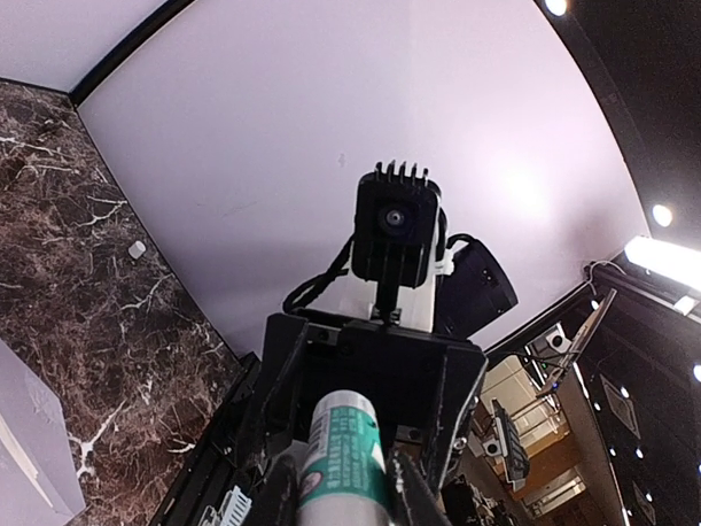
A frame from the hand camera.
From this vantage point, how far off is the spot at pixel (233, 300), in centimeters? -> Maybe 79 centimeters.
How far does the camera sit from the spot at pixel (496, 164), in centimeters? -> Roughly 73 centimeters.
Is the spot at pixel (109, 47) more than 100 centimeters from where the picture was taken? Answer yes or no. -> no
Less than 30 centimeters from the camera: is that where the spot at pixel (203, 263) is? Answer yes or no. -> no
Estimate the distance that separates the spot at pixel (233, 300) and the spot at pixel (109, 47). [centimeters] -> I'd say 63 centimeters.
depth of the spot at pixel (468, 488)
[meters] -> Approximately 3.14 meters.
